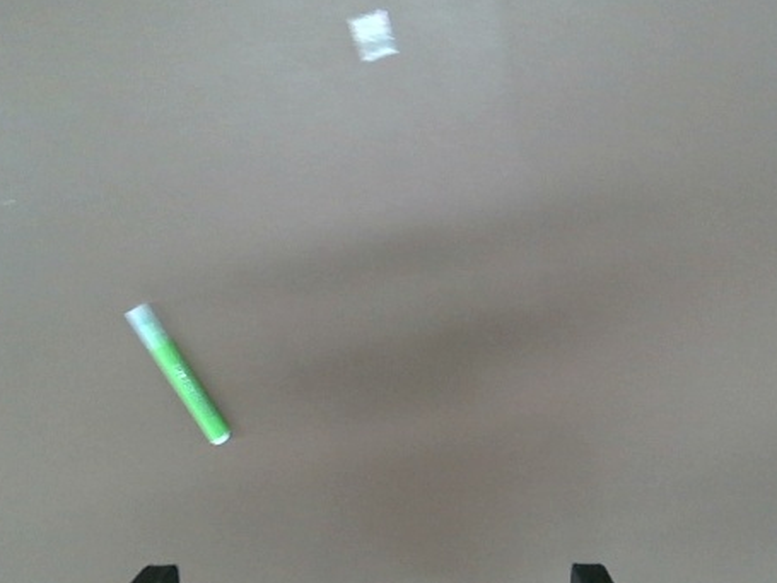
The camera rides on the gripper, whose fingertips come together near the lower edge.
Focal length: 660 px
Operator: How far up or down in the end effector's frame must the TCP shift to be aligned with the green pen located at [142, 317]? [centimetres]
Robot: Up by 4.0 cm
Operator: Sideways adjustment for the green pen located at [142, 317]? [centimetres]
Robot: Left by 21.0 cm
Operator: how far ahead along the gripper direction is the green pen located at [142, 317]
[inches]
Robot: 14.4 in
